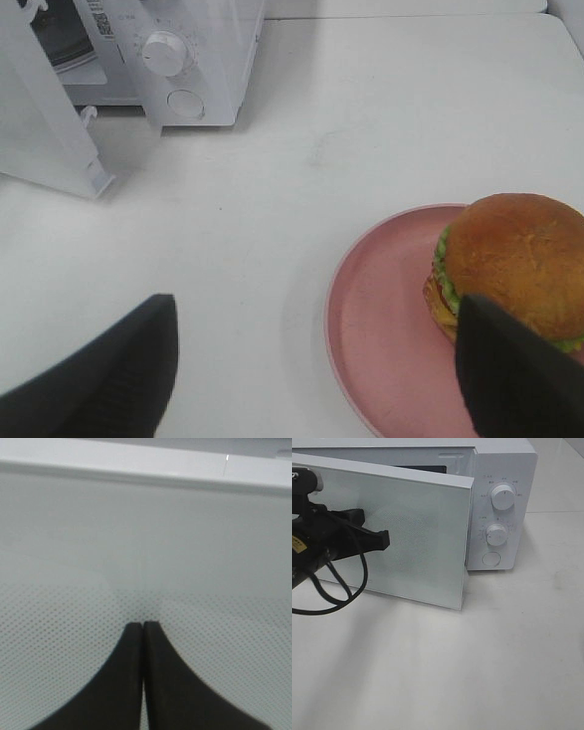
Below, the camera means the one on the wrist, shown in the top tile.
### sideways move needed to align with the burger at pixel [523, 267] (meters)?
0.122 m to the right

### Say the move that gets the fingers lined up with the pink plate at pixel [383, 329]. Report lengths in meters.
0.053 m to the right and 0.153 m down

